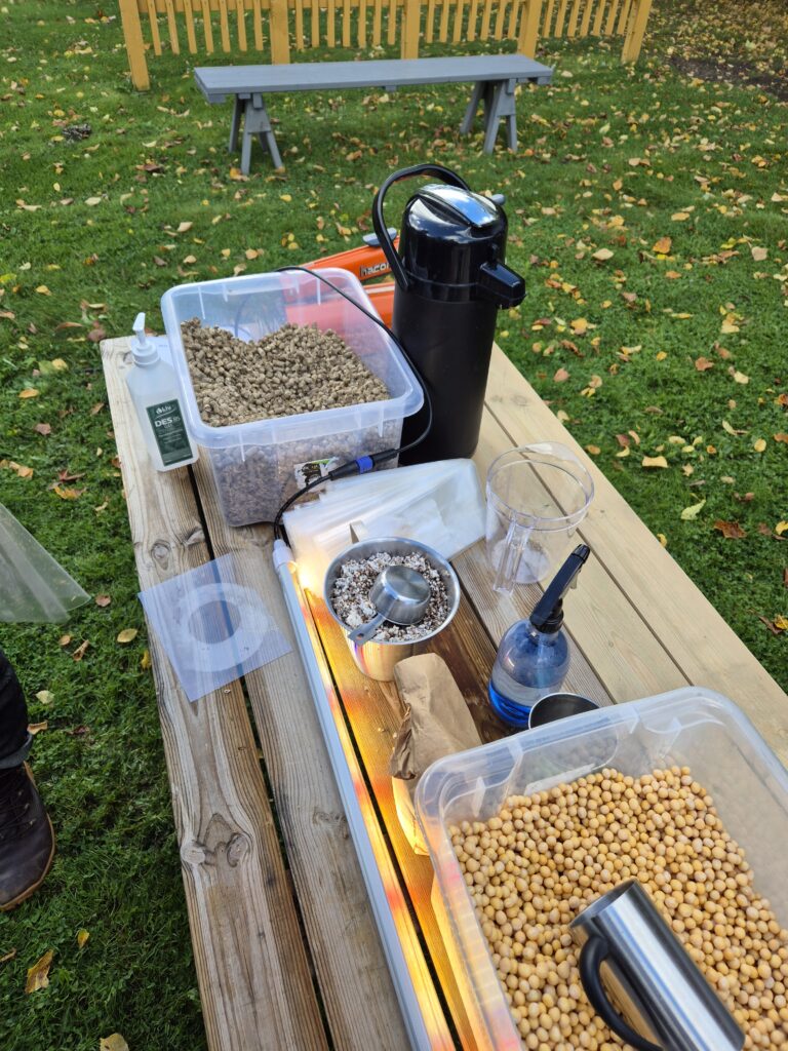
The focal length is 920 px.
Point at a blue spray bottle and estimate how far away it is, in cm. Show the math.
Location: (535, 649)
Endpoints: (506, 719), (581, 543)
Size in pixels = √((581 - 506)² + (719 - 543)²) = 191 px
Actual size ≈ 18.7 cm
Distance from the camera = focal length · actual size / size in pixels = 920 · 18.7 / 191 = 90.1 cm
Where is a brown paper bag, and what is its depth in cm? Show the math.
Location: (427, 732)
Endpoints: (414, 849), (437, 656)
Size in pixels = √((437 - 414)² + (849 - 656)²) = 194 px
Actual size ≈ 18.2 cm
Distance from the camera = focal length · actual size / size in pixels = 920 · 18.2 / 194 = 86.3 cm
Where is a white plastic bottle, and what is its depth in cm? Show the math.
Location: (158, 403)
Endpoints: (136, 315), (174, 467)
Size in pixels = √((174 - 136)² + (467 - 315)²) = 157 px
Actual size ≈ 19.3 cm
Distance from the camera = focal length · actual size / size in pixels = 920 · 19.3 / 157 = 113.1 cm
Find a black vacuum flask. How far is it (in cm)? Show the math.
Location: (447, 303)
Endpoints: (445, 168), (449, 458)
Size in pixels = √((449 - 445)² + (458 - 168)²) = 290 px
Actual size ≈ 33.2 cm
Distance from the camera = focal length · actual size / size in pixels = 920 · 33.2 / 290 = 105.3 cm
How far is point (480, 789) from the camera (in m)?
0.81
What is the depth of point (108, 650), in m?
1.54
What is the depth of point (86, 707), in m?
1.46
